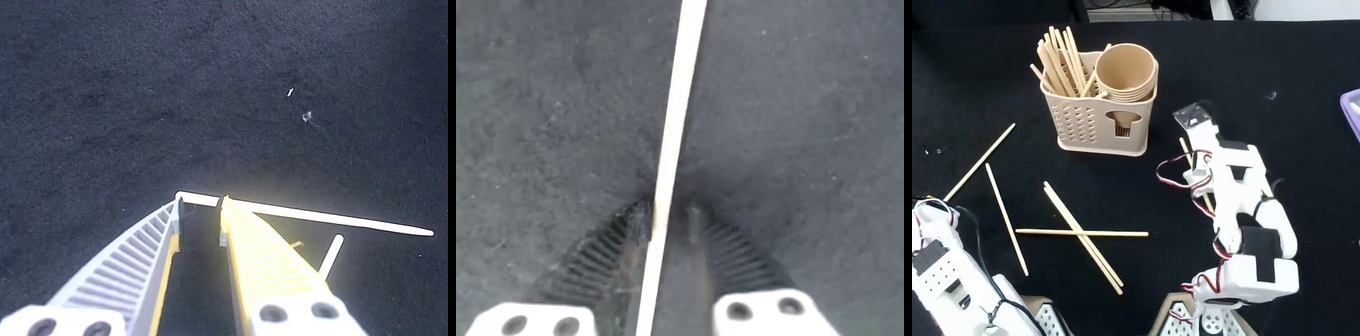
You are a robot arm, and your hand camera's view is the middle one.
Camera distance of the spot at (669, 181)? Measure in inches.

4.6 in

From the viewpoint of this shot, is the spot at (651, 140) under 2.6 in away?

No

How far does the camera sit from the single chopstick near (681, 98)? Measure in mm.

107 mm

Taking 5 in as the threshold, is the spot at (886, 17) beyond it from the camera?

No

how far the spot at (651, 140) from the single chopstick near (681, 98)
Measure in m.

0.018 m

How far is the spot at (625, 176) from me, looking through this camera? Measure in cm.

11.6 cm

